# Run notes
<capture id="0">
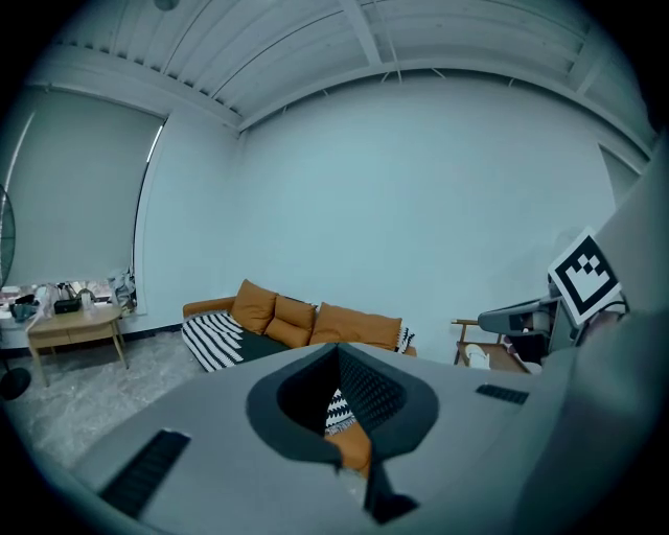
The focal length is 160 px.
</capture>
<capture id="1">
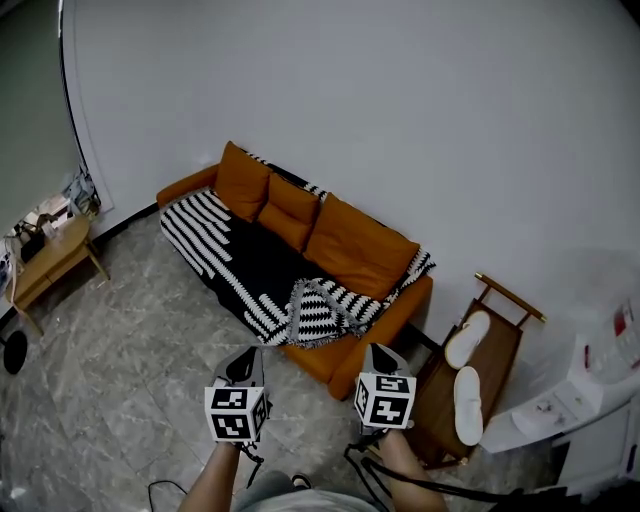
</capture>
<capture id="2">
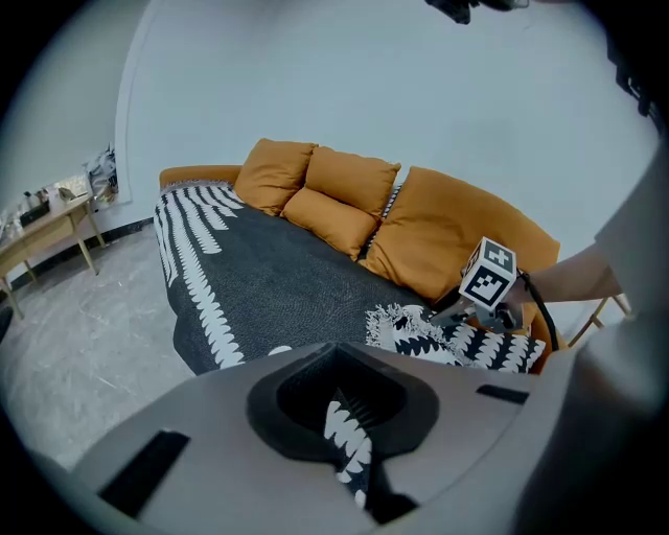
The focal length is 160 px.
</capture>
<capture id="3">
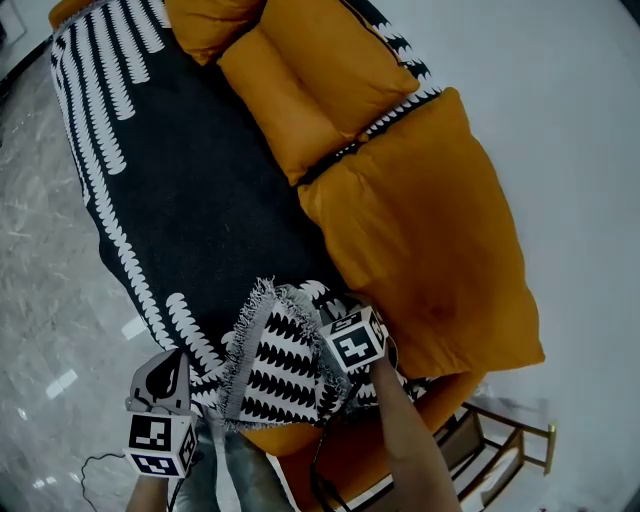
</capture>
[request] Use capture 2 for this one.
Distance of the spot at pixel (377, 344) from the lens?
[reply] 24.8 centimetres.
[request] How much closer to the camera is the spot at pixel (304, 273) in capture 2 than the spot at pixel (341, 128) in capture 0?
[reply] 70.7 centimetres.
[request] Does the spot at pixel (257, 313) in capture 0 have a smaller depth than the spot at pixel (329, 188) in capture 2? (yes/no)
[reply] No.
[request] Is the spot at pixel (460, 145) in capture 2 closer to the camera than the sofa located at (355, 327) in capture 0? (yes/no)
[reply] Yes.
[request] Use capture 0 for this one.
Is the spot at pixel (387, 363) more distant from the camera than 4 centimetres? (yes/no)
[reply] Yes.
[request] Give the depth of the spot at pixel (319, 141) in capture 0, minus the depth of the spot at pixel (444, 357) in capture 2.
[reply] 94.4 centimetres.
